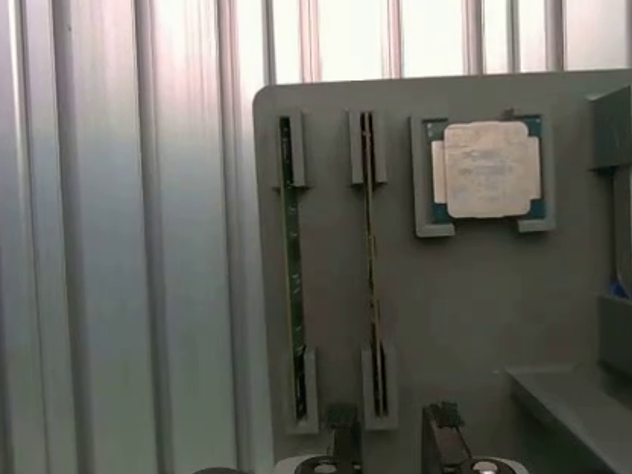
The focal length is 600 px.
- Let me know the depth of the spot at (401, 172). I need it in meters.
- About 0.278 m from the camera.
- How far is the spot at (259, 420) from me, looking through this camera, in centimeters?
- I'd estimate 29.6 cm.
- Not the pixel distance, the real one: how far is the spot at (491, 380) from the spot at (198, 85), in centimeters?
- About 20.0 cm, straight-line.
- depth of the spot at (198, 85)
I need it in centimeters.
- Roughly 29.1 cm.
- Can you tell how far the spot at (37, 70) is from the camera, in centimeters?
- The depth is 29.4 cm.
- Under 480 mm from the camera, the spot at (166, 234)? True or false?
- True
